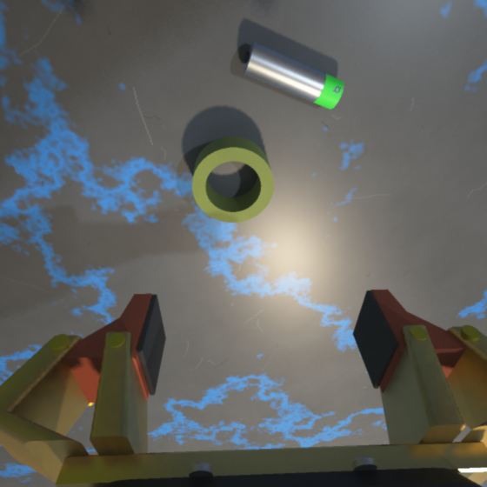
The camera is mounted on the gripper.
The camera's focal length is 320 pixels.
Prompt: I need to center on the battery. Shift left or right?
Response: right

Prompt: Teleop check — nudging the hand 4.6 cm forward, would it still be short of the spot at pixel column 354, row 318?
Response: yes

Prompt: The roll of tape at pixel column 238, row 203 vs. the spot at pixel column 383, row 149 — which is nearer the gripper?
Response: the roll of tape

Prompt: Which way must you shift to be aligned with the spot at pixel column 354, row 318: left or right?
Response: right

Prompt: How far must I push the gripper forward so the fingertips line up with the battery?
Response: approximately 9.5 cm

